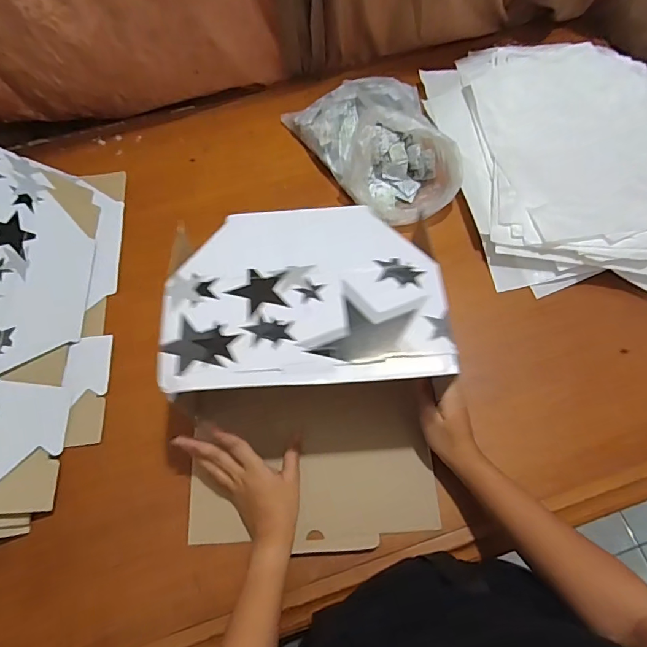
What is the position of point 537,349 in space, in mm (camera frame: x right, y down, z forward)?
(279, 34, 580)

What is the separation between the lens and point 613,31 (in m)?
0.800

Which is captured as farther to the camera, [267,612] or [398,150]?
[398,150]

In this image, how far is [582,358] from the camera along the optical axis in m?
0.571

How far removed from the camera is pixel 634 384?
1.830ft

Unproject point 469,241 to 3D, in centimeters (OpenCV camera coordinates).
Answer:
(20.8, -11.7, 63.4)

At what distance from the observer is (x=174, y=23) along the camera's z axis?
0.603m

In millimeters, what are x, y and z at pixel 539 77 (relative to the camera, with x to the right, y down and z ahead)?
(338, -385, 695)

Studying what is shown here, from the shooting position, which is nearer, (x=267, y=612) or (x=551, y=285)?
(x=267, y=612)

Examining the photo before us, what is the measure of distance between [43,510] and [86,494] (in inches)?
1.80

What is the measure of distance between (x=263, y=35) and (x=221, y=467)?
2.072 feet

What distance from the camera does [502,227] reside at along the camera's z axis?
0.596 metres

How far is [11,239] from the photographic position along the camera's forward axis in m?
0.558

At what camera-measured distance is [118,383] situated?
22.12 inches

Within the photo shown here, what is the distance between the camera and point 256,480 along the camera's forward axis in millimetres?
467

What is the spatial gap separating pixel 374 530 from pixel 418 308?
25.0cm

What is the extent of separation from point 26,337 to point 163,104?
0.452 m

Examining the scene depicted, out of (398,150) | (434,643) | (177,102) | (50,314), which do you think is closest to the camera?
(434,643)

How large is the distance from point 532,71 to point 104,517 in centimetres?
86.3

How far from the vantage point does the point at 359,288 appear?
1.463 ft

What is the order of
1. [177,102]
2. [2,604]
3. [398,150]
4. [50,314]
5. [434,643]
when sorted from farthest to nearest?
1. [177,102]
2. [398,150]
3. [50,314]
4. [2,604]
5. [434,643]

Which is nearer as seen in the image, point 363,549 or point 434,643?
point 434,643

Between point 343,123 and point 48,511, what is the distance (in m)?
0.632
